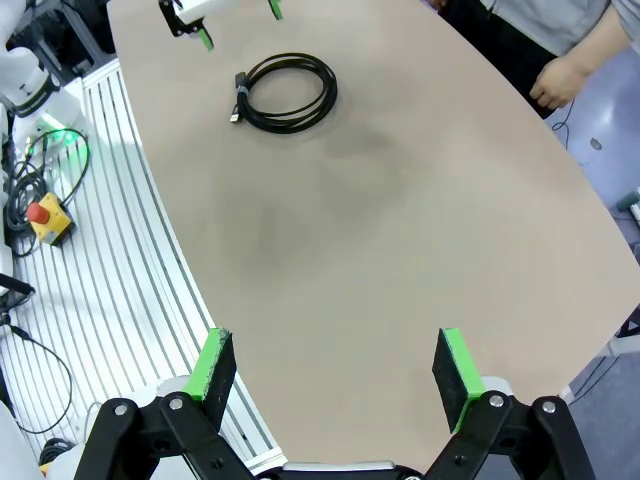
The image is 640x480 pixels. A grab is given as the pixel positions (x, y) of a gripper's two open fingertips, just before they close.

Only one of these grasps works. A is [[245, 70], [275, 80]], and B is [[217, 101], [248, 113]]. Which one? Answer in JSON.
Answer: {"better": "A", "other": "finger_hits_object"}

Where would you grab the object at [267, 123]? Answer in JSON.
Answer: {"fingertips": [[228, 102], [256, 96]]}

